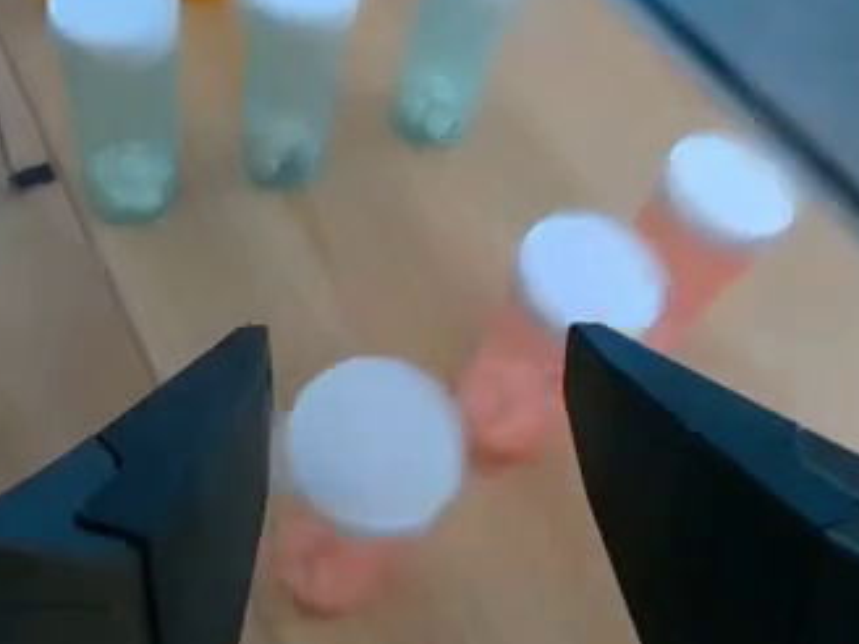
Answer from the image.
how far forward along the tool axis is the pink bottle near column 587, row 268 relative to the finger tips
4 centimetres.
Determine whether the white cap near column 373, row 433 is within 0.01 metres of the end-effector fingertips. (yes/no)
No.
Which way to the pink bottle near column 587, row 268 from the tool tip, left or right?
Right.
